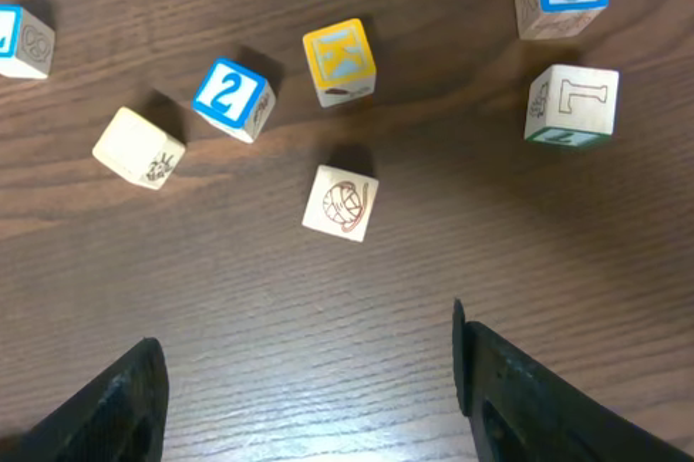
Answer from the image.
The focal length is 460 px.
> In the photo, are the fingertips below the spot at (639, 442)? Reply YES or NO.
NO
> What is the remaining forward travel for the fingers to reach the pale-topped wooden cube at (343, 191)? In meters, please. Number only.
0.132
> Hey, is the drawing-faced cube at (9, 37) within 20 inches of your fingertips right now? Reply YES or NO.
YES
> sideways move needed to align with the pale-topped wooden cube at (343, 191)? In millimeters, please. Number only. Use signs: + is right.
+20
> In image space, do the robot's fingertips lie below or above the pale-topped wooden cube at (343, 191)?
below
